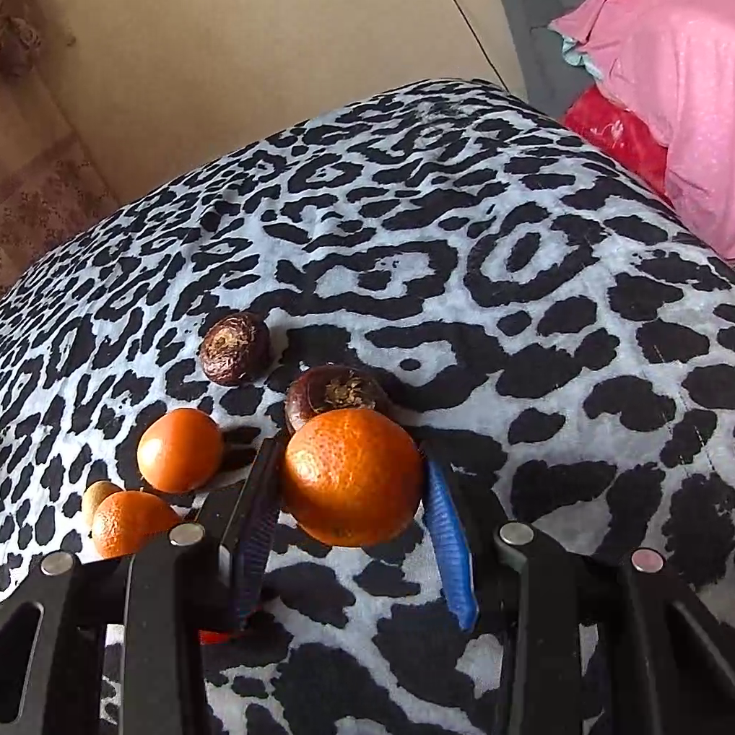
- Does the orange fruit near column 353, row 467 have a width larger than 2.3 inches?
- No.
